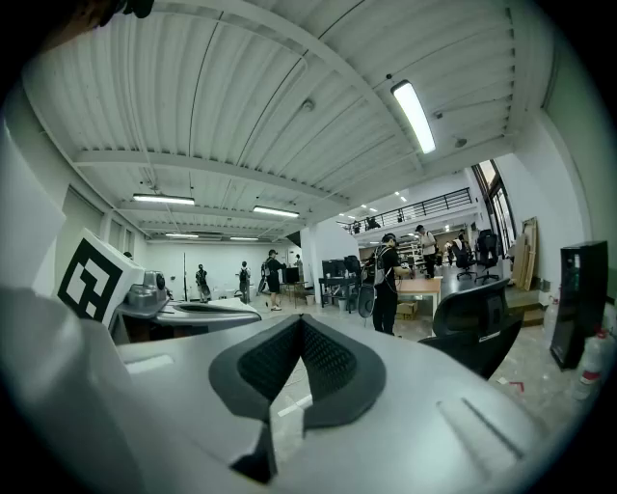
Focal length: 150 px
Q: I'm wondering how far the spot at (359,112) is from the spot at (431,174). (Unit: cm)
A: around 210.4 cm
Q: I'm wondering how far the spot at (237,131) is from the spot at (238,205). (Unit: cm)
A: around 226.0 cm
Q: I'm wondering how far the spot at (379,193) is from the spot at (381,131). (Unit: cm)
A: around 171.0 cm
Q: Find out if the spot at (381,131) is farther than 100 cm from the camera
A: yes
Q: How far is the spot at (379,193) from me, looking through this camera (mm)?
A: around 3112 mm
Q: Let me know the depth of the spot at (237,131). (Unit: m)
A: around 1.440 m
